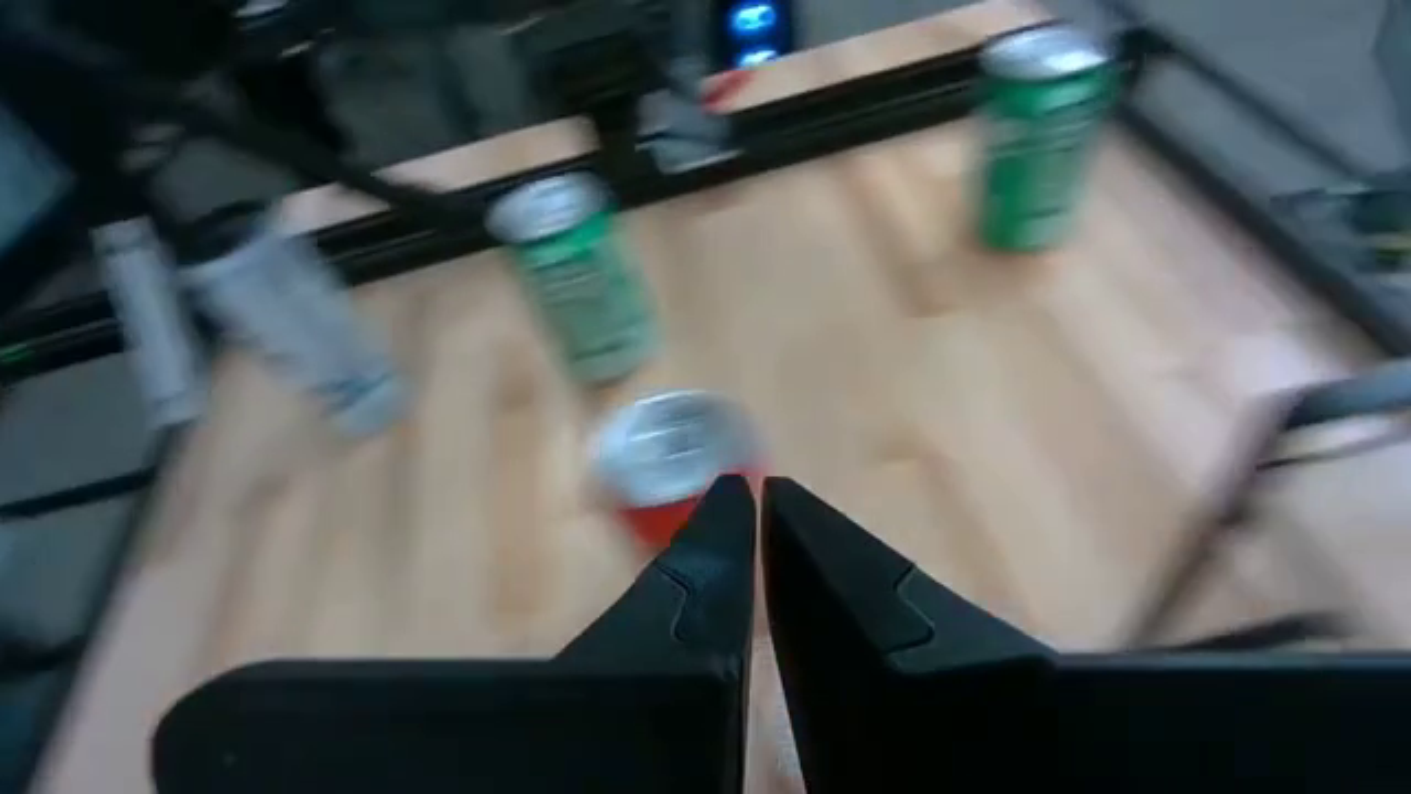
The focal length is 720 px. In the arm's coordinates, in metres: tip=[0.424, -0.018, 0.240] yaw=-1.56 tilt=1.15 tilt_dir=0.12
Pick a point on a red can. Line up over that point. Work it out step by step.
Red can: at (669, 462)
Going straight down, the gripper lands: below the picture
Error right in the picture ≈ -0.050 m
Error up in the picture ≈ 0.107 m
Picture right, in the arm's axes = (cos(yaw), sin(yaw)) = (cos(-1.56), sin(-1.56)) = (0.011, -1.000)
Picture up, in the arm's axes = (-sin(yaw), cos(yaw)) = (1.000, 0.011)
Move = error right * picture right + error up * picture up = -0.050 * (0.011, -1.000) + 0.107 * (1.000, 0.011) = (0.106, 0.051) m
New position = tip + move = (0.424, -0.018) + (0.106, 0.051) = (0.530, 0.033) m
Distance to move = sqrt(0.106^2 + 0.051^2) = 0.118 m
Lined up before the move (within 0.02 m)? 0.118 >= 0.02, so no
